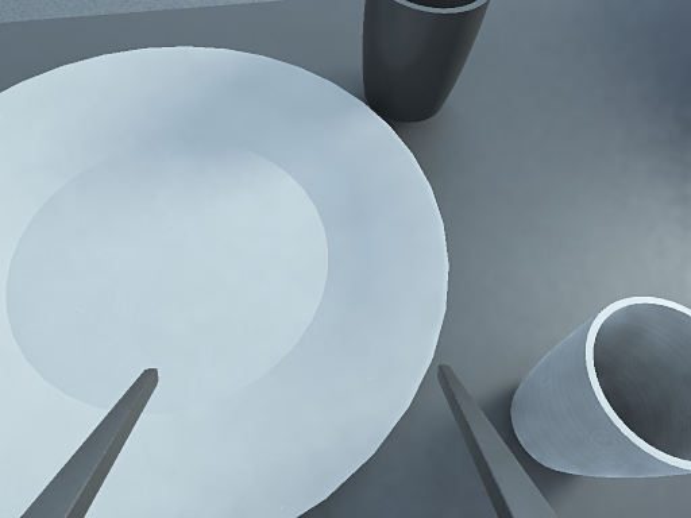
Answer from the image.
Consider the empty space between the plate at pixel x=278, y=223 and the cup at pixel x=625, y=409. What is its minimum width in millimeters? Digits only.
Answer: 38
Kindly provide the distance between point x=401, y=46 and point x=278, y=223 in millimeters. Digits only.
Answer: 109
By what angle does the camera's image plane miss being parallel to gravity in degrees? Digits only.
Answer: 61
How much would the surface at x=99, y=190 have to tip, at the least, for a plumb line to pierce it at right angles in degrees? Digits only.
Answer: 0
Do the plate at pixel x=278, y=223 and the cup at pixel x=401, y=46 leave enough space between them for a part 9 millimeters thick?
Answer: yes
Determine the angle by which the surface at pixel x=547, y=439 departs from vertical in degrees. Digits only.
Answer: 5
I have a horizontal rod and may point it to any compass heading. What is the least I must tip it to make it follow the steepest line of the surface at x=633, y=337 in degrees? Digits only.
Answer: 88
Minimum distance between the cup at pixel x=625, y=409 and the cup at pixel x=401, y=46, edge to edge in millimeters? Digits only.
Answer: 149
